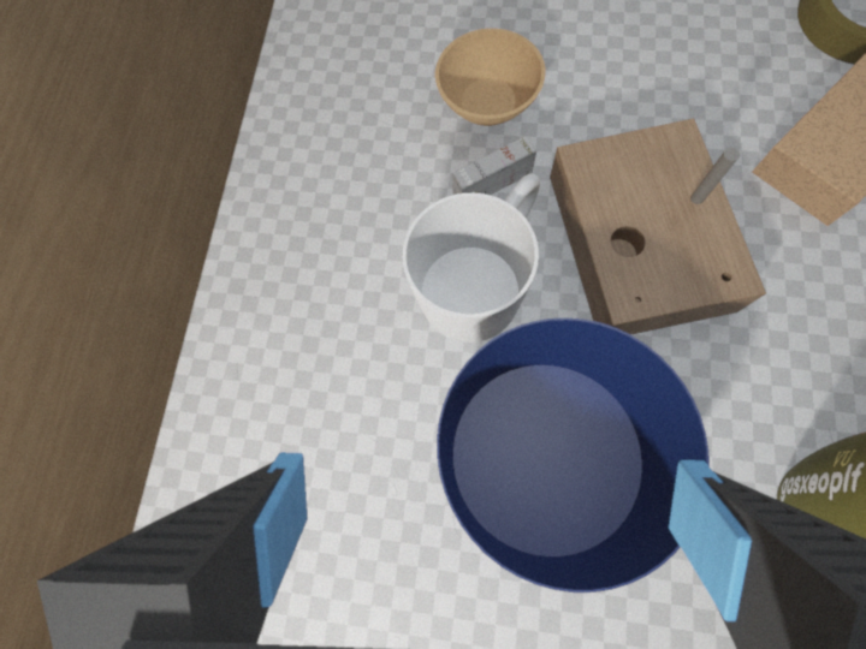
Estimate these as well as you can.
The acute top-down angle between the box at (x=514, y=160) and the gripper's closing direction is 29 deg.
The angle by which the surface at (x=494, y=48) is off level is 62 deg.
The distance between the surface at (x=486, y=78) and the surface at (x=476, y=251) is 0.152 m.
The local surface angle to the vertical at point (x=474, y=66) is 33 deg.
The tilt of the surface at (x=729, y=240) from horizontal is 0 deg.
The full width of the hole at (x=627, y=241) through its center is 0.022 m.
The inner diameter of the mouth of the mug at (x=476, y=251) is 0.075 m.
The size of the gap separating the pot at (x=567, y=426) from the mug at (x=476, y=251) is 0.016 m.
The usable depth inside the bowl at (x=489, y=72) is 0.030 m.
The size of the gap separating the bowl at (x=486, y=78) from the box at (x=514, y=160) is 0.018 m.
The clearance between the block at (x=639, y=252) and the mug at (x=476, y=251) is 0.020 m.
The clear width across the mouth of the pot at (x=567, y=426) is 0.128 m.
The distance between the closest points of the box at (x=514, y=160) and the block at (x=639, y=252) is 0.013 m.
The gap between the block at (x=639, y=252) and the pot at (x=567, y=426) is 0.022 m.
